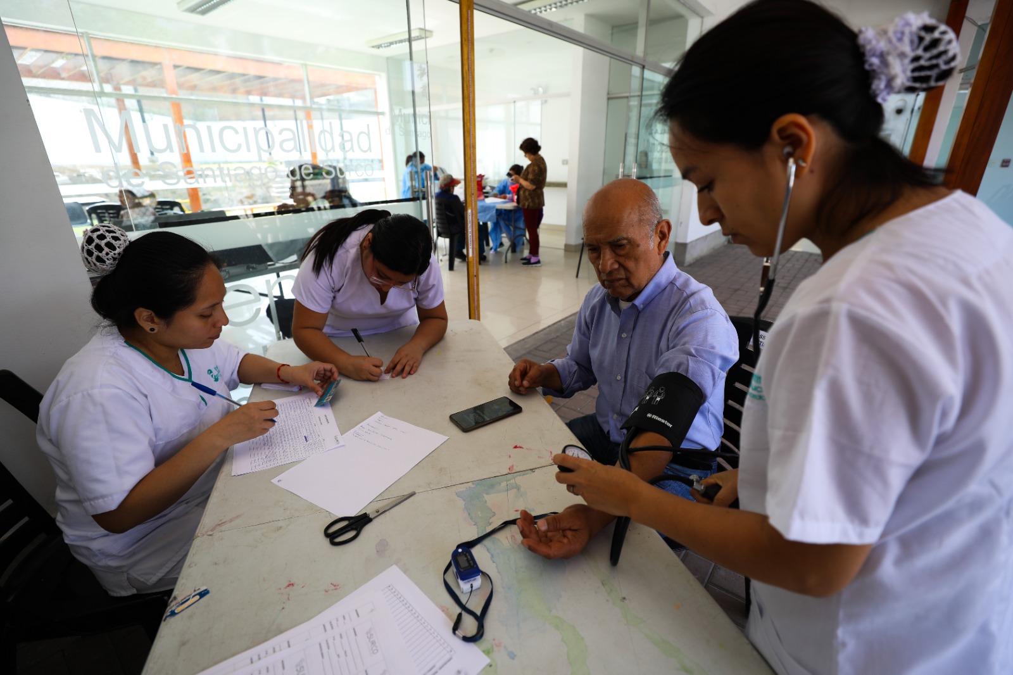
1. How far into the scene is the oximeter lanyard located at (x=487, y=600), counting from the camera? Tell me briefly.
The depth is 690 mm.
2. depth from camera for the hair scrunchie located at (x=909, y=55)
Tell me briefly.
Somewhere near 501 mm.
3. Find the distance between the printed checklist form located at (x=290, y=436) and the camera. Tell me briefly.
The depth is 1061 mm.
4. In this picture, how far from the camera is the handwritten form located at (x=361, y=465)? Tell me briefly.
It's 964 mm away.
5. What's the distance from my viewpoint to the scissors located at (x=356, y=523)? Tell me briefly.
Somewhere near 819 mm.
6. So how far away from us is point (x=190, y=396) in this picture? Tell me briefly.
Close to 1068 mm.
